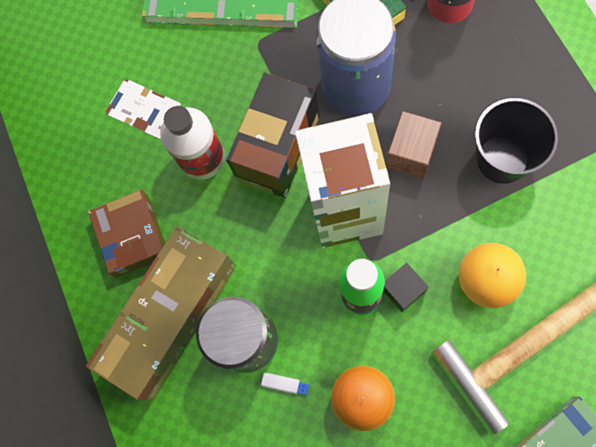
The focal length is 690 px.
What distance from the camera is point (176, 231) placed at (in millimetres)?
790

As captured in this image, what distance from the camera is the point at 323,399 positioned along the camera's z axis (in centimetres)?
79.1

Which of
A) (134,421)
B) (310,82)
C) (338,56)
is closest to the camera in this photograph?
(338,56)

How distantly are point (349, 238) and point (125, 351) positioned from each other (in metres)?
0.284

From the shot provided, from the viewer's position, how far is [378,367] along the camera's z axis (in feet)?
2.606

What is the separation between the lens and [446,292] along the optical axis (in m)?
0.809

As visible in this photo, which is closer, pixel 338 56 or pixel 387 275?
pixel 338 56

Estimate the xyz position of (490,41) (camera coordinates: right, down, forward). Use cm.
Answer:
(25.0, -23.7, 88.3)

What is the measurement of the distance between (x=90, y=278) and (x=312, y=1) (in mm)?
462

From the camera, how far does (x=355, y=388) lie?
73.0 centimetres

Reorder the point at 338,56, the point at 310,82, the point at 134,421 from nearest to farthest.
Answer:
the point at 338,56 → the point at 134,421 → the point at 310,82

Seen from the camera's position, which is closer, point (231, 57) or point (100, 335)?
point (100, 335)

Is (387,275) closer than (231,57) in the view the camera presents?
Yes

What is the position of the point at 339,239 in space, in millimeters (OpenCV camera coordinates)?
(49, 19, 810)

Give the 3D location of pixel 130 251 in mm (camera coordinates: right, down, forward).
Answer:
(-199, 33, 825)

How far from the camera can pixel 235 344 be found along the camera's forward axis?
705 millimetres

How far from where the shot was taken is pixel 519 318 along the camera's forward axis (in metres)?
0.794

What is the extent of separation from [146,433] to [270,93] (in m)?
0.418

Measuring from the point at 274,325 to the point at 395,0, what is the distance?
44.0cm

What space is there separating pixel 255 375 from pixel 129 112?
0.378 m

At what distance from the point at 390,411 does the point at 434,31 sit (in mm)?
486

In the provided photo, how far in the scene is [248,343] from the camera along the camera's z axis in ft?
2.311

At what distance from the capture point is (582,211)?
32.24 inches
